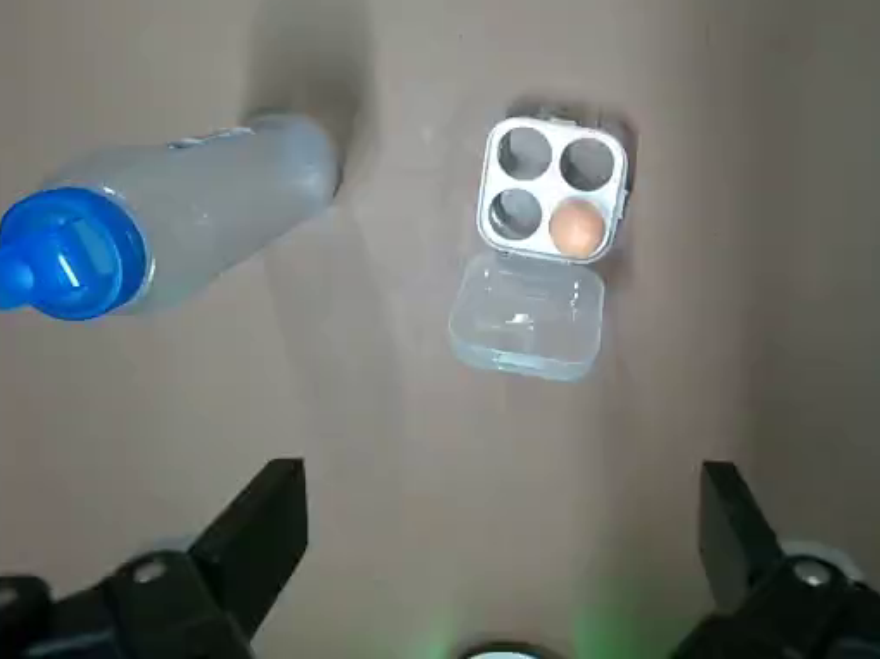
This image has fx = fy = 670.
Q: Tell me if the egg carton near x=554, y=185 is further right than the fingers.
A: Yes.
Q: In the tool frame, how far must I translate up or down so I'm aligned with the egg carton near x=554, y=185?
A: Up by 5.8 centimetres.
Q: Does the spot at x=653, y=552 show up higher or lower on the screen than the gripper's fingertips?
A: Lower.
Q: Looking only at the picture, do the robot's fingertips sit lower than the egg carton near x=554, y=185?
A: Yes.
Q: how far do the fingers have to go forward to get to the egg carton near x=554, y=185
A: About 35.5 centimetres.
